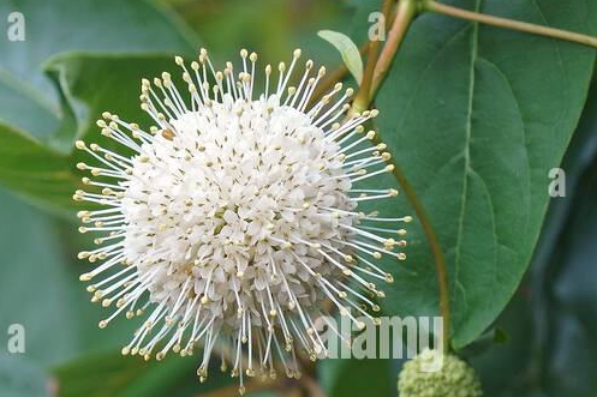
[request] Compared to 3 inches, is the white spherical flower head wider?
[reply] no
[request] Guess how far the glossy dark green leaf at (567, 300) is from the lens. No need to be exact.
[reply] The glossy dark green leaf at (567, 300) lies at roughly 14 inches from the camera.
